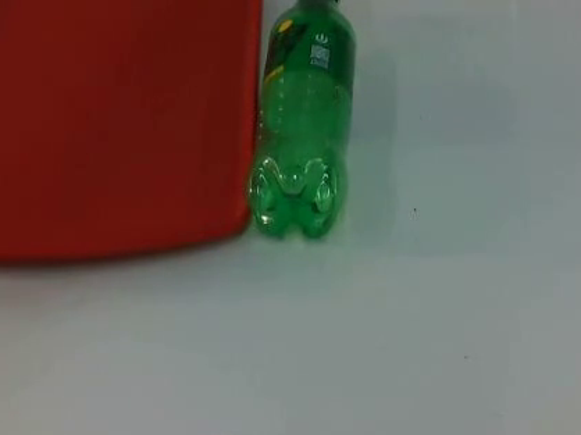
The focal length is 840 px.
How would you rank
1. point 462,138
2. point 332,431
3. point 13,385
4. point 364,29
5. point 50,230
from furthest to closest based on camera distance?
point 364,29
point 462,138
point 50,230
point 13,385
point 332,431

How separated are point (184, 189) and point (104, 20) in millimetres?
208

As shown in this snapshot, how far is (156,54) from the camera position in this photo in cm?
65.0

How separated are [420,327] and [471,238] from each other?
0.074 m

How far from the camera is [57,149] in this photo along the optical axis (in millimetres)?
582

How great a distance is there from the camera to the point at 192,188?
21.61 inches

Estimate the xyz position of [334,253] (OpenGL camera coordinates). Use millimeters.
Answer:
(26, -22, -507)

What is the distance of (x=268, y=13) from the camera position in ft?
2.245

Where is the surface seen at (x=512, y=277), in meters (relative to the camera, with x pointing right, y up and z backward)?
(0.128, -0.035, -0.489)

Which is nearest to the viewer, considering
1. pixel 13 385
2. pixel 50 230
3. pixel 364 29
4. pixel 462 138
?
pixel 13 385

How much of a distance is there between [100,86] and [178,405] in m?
0.280

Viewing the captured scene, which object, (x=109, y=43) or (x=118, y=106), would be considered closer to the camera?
(x=118, y=106)

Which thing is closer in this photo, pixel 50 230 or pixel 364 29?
pixel 50 230

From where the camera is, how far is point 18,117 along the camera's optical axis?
1.990ft

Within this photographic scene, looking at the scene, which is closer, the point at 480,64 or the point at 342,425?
the point at 342,425

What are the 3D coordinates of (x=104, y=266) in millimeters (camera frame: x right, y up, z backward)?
(-112, -29, -509)

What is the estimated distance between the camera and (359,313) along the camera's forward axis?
1.559 feet

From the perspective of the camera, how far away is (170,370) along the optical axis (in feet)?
1.493

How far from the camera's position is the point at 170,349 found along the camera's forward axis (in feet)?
1.524

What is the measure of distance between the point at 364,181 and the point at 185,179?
11.7 centimetres

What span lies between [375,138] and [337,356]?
0.179 m

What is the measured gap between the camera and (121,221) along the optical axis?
0.532m

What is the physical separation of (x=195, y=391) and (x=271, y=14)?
13.72 inches
